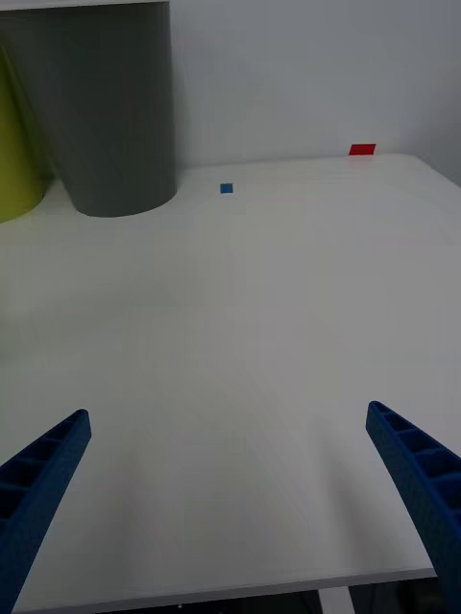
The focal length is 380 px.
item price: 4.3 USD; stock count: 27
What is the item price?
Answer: The item price is 4.3 USD.
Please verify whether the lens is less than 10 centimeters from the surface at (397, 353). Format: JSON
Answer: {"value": false}
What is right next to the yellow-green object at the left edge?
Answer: A dark grey container is next to it.
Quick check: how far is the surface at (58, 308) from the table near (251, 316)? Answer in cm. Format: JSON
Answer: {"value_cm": 18.5}
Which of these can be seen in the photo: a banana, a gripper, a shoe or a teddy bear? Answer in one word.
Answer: Gripper
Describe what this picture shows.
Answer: Two blue gripper fingers reach over a white surface, with a dark grey container, a yellow-green object and small blue and red patches towards the back.
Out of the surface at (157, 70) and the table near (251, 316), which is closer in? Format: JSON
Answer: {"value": "table near (251, 316)"}
